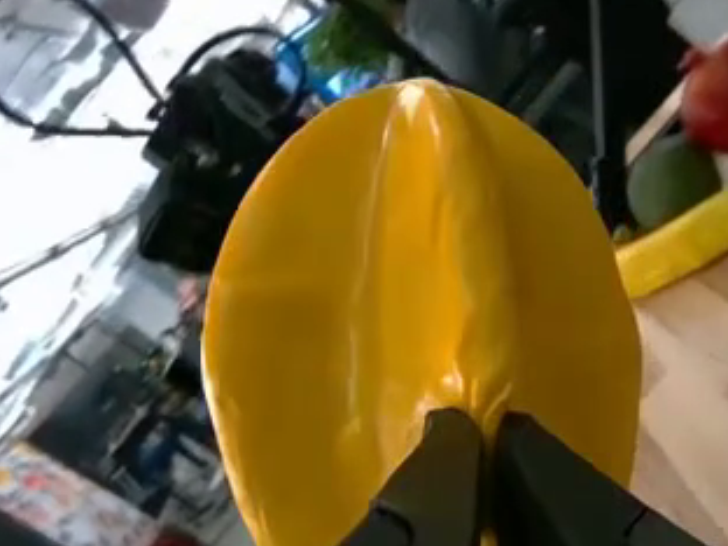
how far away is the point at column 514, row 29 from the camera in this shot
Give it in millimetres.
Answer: Approximately 1603 mm.
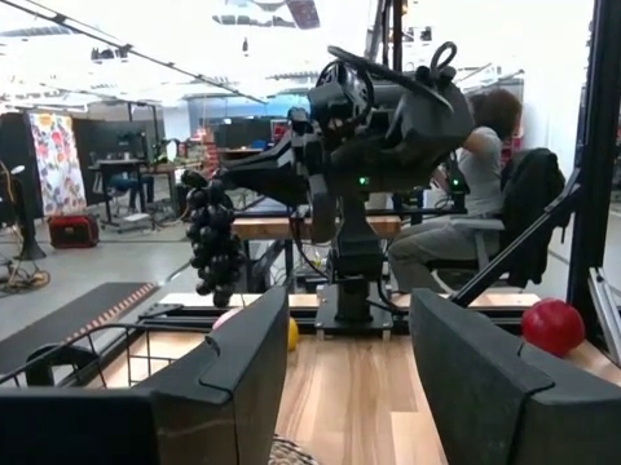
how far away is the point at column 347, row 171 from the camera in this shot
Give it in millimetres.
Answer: Approximately 414 mm.
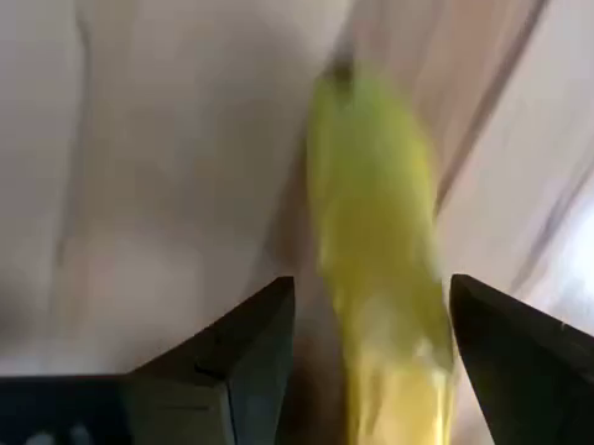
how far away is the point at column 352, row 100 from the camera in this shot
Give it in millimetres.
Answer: Approximately 94 mm.
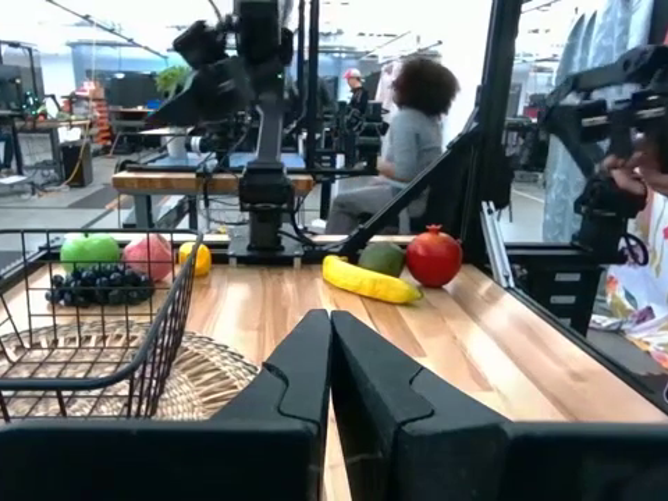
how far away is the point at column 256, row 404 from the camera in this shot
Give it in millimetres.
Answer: Approximately 61 mm.
